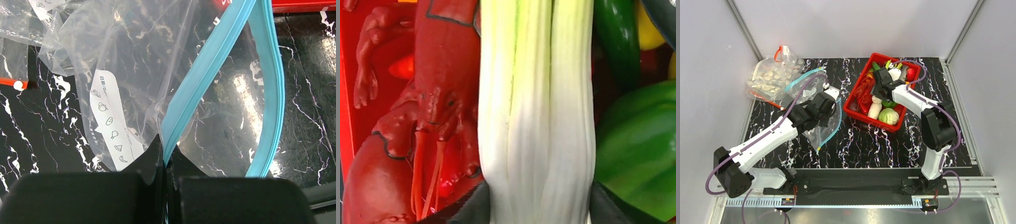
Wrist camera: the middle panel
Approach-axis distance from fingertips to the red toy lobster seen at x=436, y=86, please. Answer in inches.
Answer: 1.3 in.
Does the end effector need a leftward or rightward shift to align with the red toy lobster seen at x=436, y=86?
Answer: Left.
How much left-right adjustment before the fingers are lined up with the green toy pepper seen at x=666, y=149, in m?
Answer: Right by 0.056 m.
